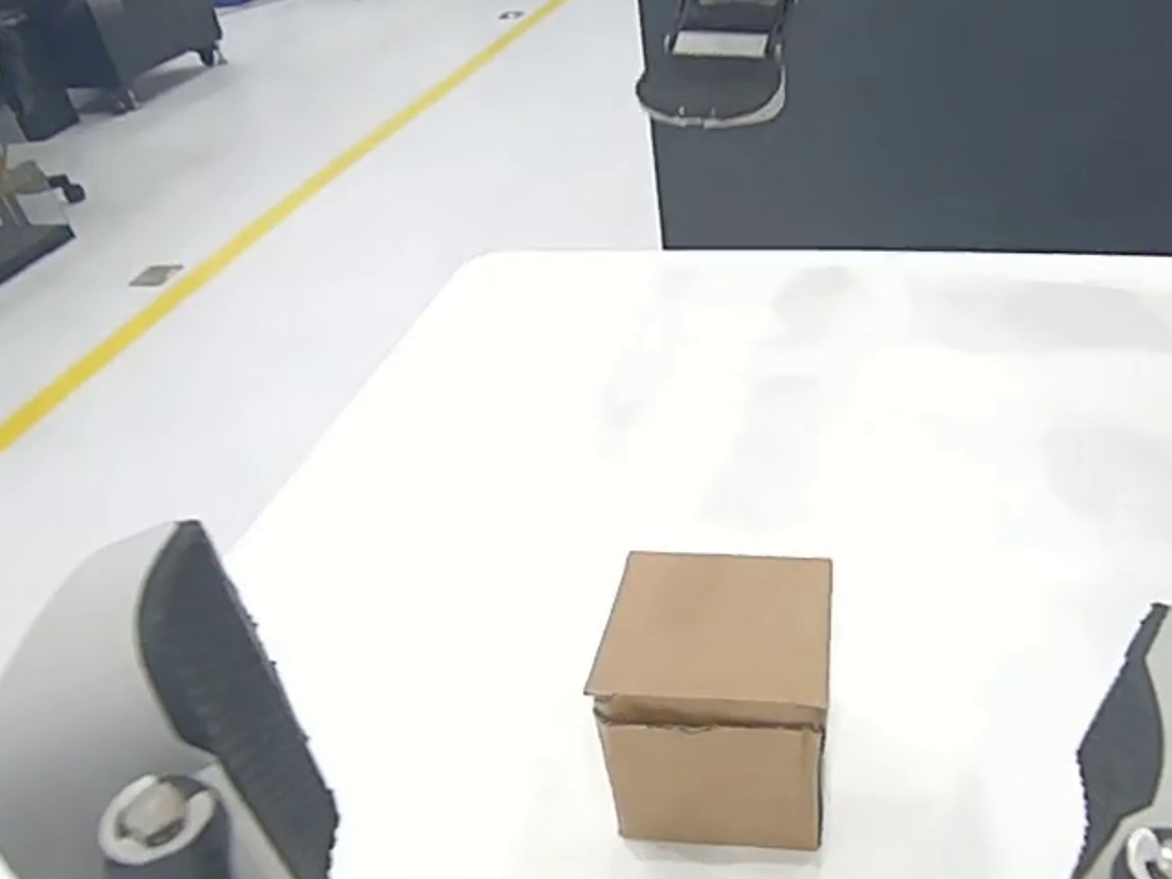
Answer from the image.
Longest visible extent of the cardboard at x=712, y=663?
[A] 57mm
[B] 111mm
Answer: [B] 111mm
What width must the gripper clear to close on the cardboard at x=712, y=663?
[A] 116mm
[B] 78mm
[C] 53mm
[D] 36mm
Answer: [B] 78mm
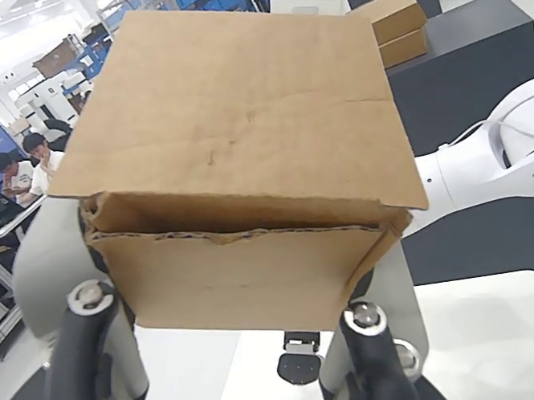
What width must the gripper clear to close on the brown cardboard carton at x=240, y=167?
[A] 83mm
[B] 131mm
[C] 53mm
Answer: [A] 83mm
